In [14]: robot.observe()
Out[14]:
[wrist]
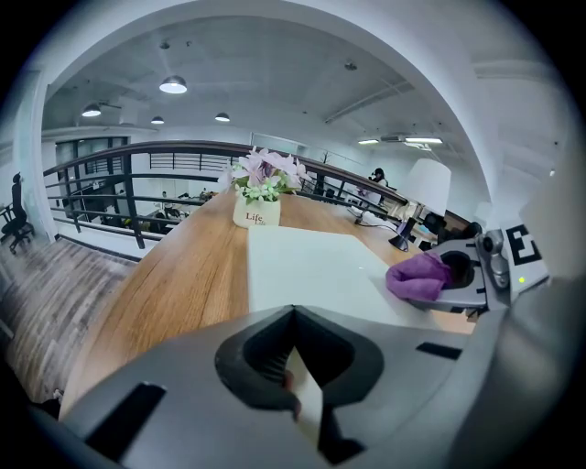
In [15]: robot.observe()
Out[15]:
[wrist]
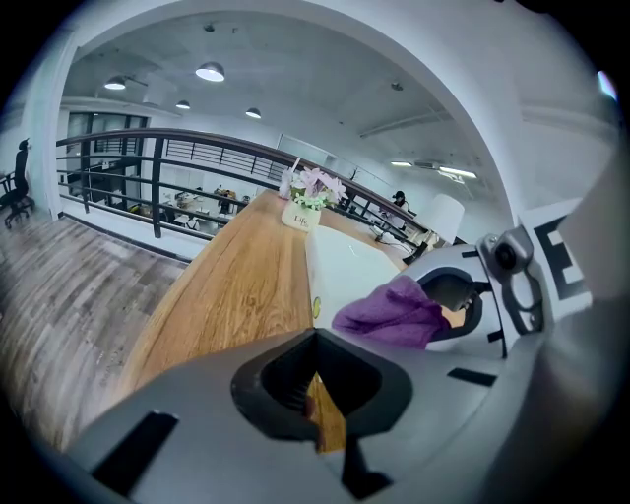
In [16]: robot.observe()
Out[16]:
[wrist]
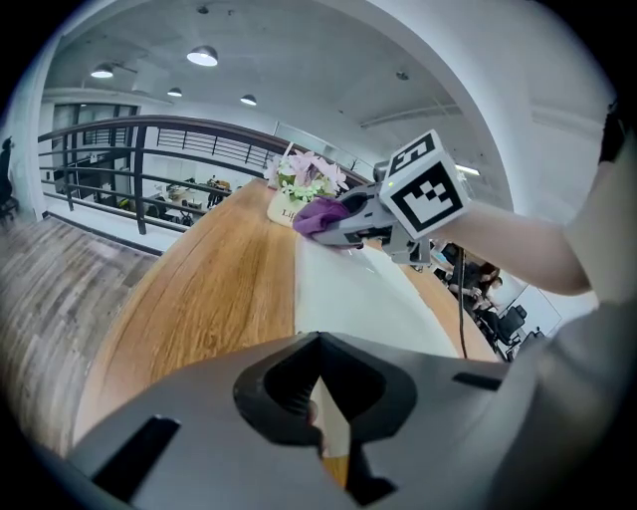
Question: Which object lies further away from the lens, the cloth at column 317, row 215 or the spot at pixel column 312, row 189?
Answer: The spot at pixel column 312, row 189.

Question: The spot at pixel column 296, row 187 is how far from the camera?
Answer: 0.294 m.

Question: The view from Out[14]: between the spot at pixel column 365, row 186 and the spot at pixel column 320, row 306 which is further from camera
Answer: The spot at pixel column 365, row 186.

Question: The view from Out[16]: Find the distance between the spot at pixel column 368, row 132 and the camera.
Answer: 4.301 m.

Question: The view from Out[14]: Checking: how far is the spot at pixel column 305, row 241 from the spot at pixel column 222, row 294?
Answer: 0.152 m.

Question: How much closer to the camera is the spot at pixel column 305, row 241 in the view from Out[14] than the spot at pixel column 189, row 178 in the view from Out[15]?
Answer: 3.134 m.

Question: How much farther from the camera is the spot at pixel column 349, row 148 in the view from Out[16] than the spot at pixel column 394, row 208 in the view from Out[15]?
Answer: 3.540 m.

